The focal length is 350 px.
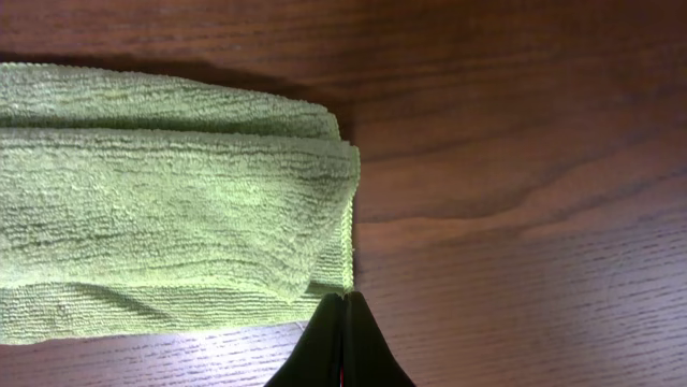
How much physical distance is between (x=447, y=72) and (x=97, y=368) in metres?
0.22

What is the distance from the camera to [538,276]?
18.4cm

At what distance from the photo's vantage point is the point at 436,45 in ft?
0.52

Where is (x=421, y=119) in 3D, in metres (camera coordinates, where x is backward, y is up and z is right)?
(-0.164, 0.034, 0.038)

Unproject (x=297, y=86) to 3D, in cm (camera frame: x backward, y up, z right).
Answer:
(-15.6, 4.7, -1.9)

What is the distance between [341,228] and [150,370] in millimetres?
122

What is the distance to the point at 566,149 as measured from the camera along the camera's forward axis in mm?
172

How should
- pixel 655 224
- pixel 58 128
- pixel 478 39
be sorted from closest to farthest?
pixel 58 128, pixel 478 39, pixel 655 224

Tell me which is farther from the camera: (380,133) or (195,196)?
(380,133)

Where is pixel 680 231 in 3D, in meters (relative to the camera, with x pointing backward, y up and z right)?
(-0.186, -0.021, 0.183)

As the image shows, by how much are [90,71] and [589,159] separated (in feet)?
0.76

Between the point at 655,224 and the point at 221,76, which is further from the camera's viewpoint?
the point at 655,224

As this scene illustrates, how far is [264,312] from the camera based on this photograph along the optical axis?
167 mm

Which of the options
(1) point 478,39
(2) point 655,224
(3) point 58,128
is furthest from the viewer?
(2) point 655,224

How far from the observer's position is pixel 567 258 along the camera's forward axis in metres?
0.18

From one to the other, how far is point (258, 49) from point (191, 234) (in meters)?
0.09

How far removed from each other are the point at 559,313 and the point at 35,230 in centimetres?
25.1

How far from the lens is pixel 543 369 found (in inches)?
7.64

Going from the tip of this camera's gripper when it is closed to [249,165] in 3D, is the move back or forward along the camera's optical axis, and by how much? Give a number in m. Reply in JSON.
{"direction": "forward", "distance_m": 0.041}

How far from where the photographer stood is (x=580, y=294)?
0.615 feet

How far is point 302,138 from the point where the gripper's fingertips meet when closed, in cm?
7.6

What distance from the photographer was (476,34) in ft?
0.52

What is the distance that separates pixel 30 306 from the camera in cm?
15.3

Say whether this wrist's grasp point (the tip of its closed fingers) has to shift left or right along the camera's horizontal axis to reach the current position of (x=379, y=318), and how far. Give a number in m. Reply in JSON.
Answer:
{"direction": "right", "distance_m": 0.020}

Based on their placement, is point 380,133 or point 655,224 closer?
point 380,133

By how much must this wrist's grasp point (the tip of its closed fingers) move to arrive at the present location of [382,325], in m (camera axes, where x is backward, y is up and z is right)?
(-0.086, -0.034, 0.022)

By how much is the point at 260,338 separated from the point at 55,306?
3.64 inches
